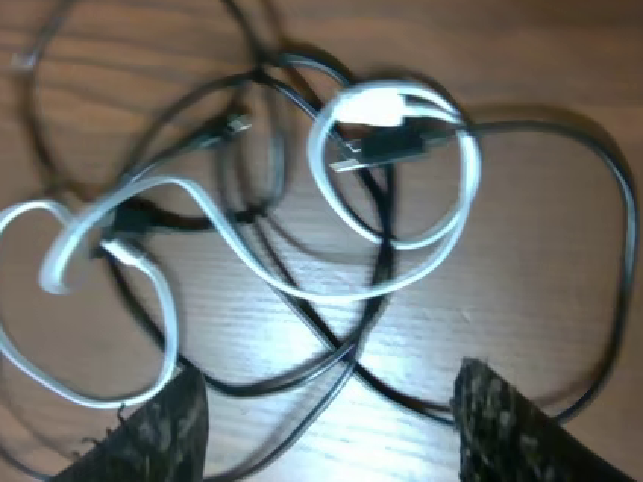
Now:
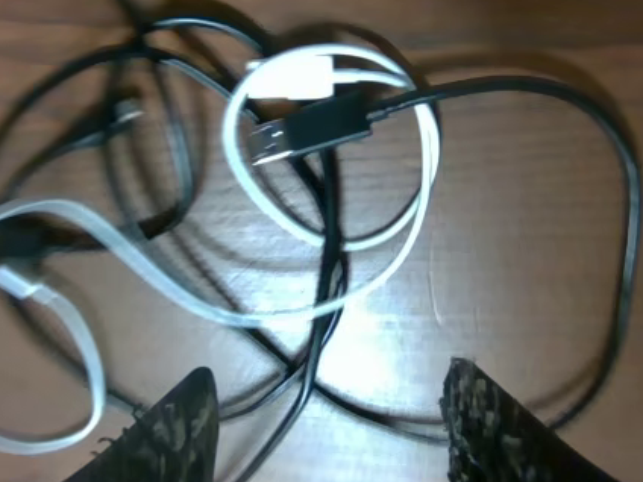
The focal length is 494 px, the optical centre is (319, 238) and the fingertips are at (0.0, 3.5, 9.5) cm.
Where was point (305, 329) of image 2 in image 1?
[355, 315]
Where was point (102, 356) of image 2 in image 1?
[179, 326]
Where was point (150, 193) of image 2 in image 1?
[244, 191]
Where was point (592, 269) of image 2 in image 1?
[596, 282]
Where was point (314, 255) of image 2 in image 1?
[371, 252]
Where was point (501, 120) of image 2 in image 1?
[527, 155]
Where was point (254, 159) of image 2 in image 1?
[333, 168]
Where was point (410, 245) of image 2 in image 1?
[450, 248]
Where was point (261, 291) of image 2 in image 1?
[323, 278]
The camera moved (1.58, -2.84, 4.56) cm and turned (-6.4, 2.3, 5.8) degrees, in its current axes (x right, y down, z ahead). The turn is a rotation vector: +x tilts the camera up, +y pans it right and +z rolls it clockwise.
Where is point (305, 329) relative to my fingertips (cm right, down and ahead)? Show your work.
Match in image 1: (355, 315)
Lens distortion: small
With the camera's turn undone = (355, 315) rotated by (6.4, -2.3, -5.8) degrees = (340, 256)
Parallax in y = 256 - 329 = -73 px
Pixels from centre = 256 - 238 = 18 px
Depth = (focal length * move down - pixels from centre * move ahead) / parallax = (494 * (-2.84) - 18 * 4.56) / (-73) = (-1402.96 - 82.08) / (-73) = -1485.04 / (-73) = 20.3 cm
Right of the camera = (x - centre x) * depth / focal length = (305 - 319) * 20.3 / 494 = -0.6 cm
Down from the camera = (y - centre y) * depth / focal length = (329 - 238) * 20.3 / 494 = 3.7 cm
From the fingertips = (right, down, depth) - fingertips = (-0.6, 3.7, 20.3) - (0.0, 3.5, 9.5) = (-0.6, 0.2, 10.8) cm
Would closing now pinch that exact spot? no
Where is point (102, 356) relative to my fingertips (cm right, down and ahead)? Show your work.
Match in image 1: (179, 326)
Lens distortion: small
With the camera's turn undone = (179, 326) rotated by (6.4, -2.3, -5.8) degrees = (166, 285)
Parallax in y = 285 - 356 = -71 px
Pixels from centre = 285 - 238 = 47 px
Depth = (focal length * move down - pixels from centre * move ahead) / parallax = (494 * (-2.84) - 47 * 4.56) / (-71) = (-1402.96 - 214.32) / (-71) = -1617.28 / (-71) = 22.8 cm
Right of the camera: about -10.1 cm
Down from the camera: about 5.5 cm
From the fingertips = (right, down, depth) - fingertips = (-10.1, 5.5, 22.8) - (0.0, 3.5, 9.5) = (-10.1, 2.0, 13.3) cm
Would closing now pinch that exact spot? no
